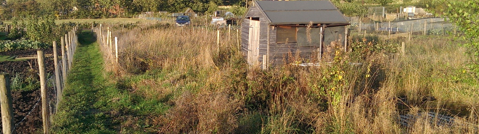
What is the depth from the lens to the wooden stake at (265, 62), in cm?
1013.7
